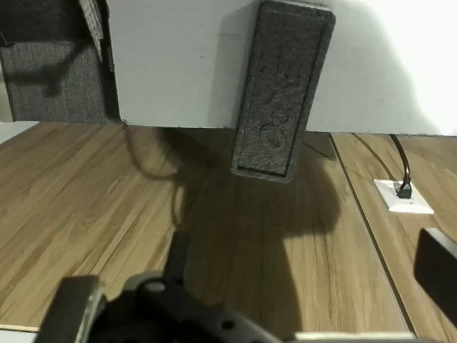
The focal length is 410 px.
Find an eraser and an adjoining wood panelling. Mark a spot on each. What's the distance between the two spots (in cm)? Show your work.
Eraser: at (279, 89), depth ≈ 30.0 cm
Adjoining wood panelling: at (43, 184), depth ≈ 90.1 cm
Gap across the image ≈ 45.2 cm
Depth gap = 90.1 − 30.0 = 60.1 cm
Straight-line distance = √(gap across the image² + depth gap²) = √(45.2² + 60.1²) = 75.2 cm
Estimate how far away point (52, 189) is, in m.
0.884
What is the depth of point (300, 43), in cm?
28.6
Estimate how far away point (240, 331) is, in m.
0.089
